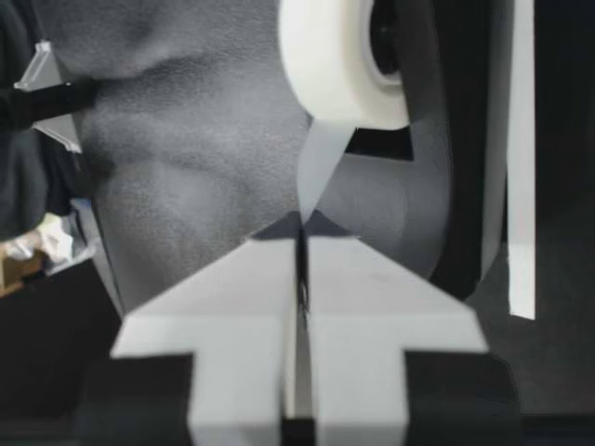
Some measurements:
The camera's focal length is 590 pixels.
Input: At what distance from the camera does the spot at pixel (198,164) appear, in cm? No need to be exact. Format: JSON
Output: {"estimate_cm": 31}
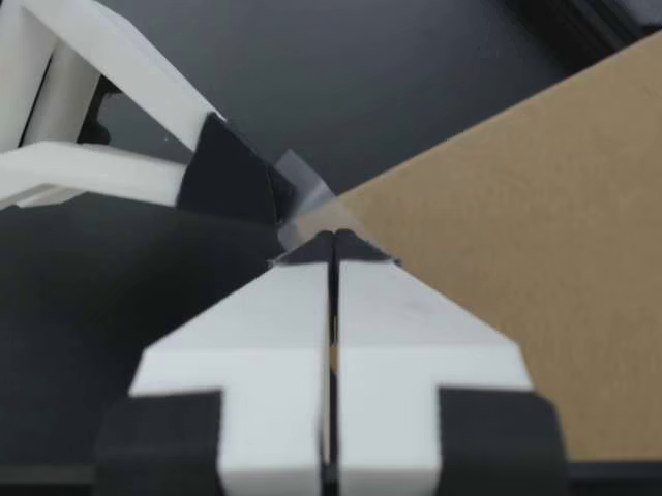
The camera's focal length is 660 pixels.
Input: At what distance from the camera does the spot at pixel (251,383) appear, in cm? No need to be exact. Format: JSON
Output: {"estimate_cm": 6}
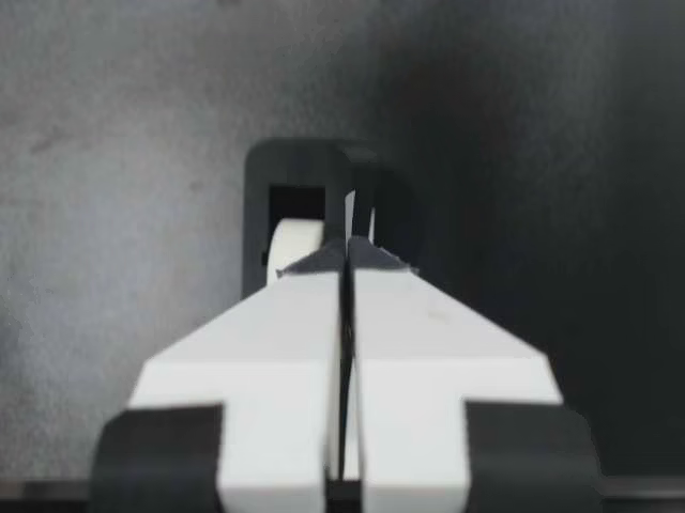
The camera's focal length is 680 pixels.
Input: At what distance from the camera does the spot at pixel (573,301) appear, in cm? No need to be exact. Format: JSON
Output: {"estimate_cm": 34}
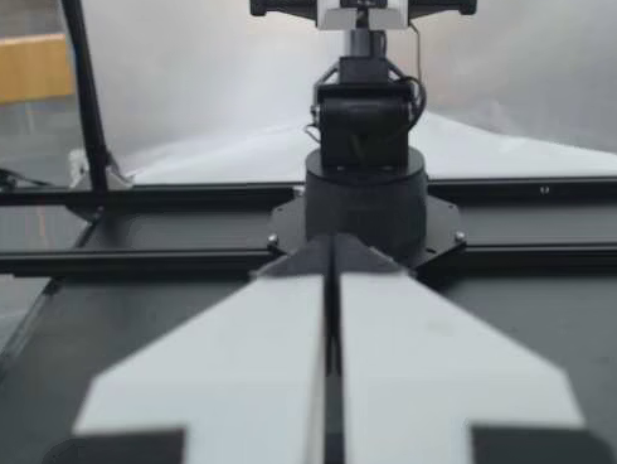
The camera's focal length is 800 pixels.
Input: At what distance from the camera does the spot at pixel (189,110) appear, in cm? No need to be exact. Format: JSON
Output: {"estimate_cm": 115}
